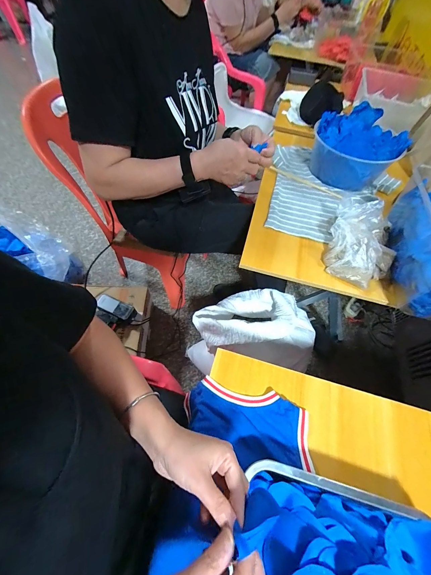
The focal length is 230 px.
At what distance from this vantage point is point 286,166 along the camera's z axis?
741 mm

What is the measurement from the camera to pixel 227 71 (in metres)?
1.647

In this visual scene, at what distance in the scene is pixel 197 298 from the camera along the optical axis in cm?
109.1

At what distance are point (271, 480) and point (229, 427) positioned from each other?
8.6cm

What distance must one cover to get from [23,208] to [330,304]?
2134 millimetres

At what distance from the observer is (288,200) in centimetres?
64.4

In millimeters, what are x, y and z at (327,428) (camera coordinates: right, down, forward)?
(183, 231, 381)

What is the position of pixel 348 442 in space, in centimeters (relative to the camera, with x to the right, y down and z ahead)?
(21.3, 24.9, 37.3)

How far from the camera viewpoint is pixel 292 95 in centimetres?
129.7

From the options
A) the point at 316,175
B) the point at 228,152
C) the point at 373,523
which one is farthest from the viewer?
the point at 316,175

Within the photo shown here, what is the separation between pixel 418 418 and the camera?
1.337 ft

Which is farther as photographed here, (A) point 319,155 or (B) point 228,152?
(A) point 319,155

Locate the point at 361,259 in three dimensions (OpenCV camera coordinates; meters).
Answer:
(0.312, -0.060, 0.501)

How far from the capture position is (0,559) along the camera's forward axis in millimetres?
144

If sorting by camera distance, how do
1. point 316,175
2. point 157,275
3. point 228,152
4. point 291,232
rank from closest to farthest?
1. point 228,152
2. point 291,232
3. point 316,175
4. point 157,275

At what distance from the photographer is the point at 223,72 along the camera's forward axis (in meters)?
1.639

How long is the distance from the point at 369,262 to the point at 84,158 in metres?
0.654

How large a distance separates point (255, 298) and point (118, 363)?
56.3cm

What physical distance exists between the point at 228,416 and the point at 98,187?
0.549m

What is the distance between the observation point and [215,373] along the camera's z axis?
0.415 meters

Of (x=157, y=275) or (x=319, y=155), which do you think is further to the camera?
(x=157, y=275)

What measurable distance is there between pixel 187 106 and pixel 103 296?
656 millimetres

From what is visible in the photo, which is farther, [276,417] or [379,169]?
[379,169]
